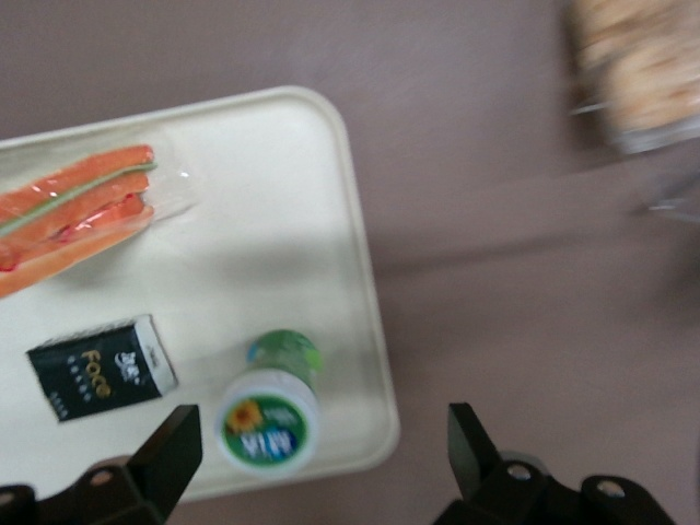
Give your best guess for how wide the small black packet @ 107,366 is.
[A] 3.0 cm
[B] 5.3 cm
B
Looking at this photo, what's the depth of the small black packet @ 107,366?
[A] 18.1 cm
[B] 26.6 cm
B
